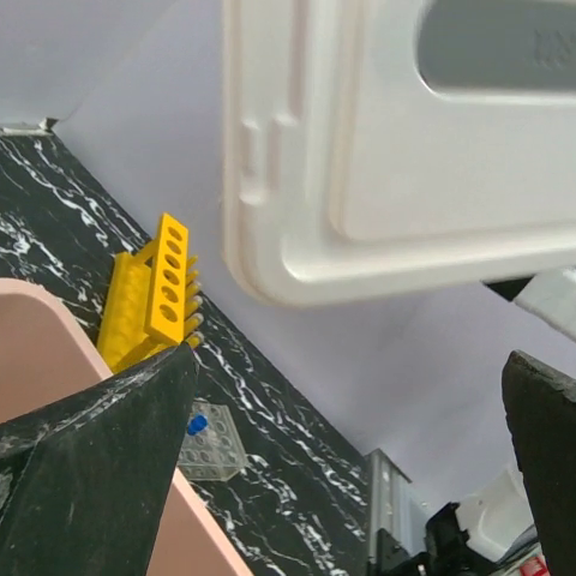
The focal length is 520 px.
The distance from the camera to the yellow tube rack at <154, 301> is 0.51 m.
